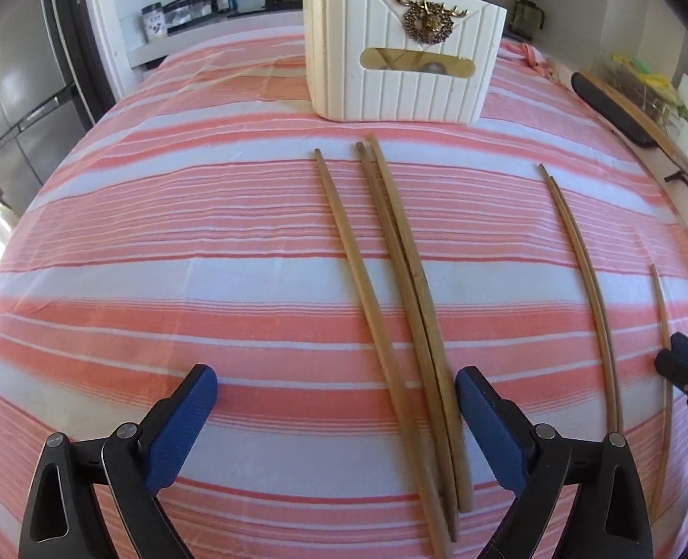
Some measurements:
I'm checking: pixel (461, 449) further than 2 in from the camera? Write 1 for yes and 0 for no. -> 1
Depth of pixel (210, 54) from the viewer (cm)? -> I'd estimate 39.0 cm.
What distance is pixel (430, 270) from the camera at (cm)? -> Pixel (430, 270) sits about 14.0 cm away.
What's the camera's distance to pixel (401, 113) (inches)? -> Close to 8.4 in.
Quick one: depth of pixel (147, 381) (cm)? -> It's roughly 10.4 cm from the lens.
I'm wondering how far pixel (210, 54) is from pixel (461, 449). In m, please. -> Straight line: 0.643 m.
